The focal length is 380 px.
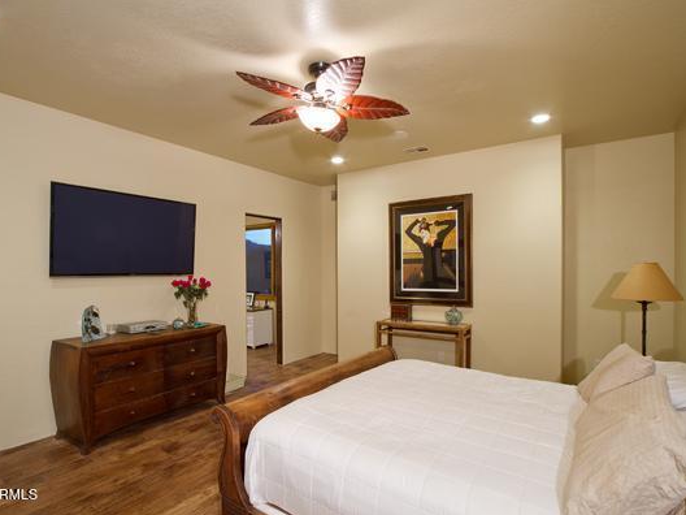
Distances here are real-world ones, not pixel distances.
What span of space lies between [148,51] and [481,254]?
3.49 meters

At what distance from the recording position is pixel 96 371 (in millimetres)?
2741

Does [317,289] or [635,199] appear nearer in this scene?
[635,199]

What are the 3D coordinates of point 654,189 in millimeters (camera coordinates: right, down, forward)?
(3022, -663, 3763)

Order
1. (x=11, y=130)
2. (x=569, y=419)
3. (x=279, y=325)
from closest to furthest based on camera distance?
(x=569, y=419) → (x=11, y=130) → (x=279, y=325)

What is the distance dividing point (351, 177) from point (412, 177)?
34.3 inches

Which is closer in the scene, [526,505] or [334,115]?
[526,505]

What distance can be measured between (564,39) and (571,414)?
78.7 inches

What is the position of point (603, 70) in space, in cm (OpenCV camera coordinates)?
(168, -121, 250)

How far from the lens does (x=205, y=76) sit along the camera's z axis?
247 centimetres

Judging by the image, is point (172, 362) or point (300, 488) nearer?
point (300, 488)

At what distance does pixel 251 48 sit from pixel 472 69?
54.6 inches

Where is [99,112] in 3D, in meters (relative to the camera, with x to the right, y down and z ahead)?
(-1.99, -1.18, 3.05)

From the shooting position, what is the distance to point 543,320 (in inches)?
150

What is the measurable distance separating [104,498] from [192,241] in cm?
241

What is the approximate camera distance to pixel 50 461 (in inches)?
102

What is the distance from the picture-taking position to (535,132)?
361 centimetres

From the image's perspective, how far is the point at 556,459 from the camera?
4.77ft

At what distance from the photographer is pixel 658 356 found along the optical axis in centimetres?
376

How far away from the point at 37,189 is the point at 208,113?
1.44m

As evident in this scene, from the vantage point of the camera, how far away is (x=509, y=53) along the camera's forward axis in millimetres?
2282

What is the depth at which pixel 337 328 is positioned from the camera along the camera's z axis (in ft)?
17.5

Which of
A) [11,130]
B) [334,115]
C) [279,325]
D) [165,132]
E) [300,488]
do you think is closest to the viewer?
[300,488]
